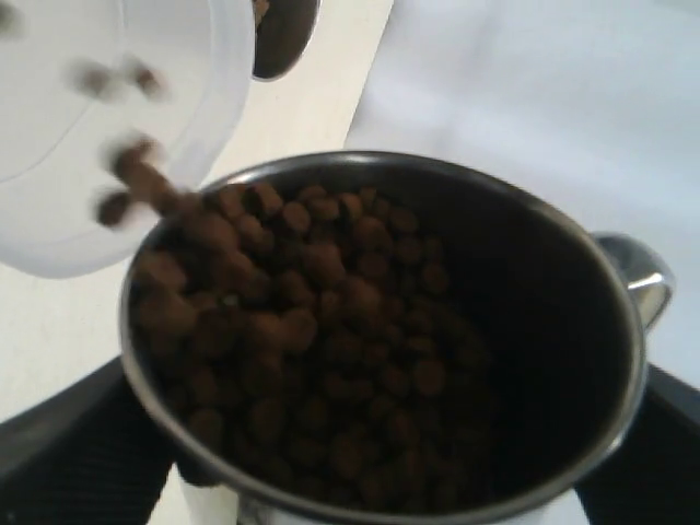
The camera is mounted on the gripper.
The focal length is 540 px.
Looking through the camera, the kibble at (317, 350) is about 4.3 inches away.
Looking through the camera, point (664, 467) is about 3.3 inches away.
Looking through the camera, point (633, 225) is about 20.4 inches away.
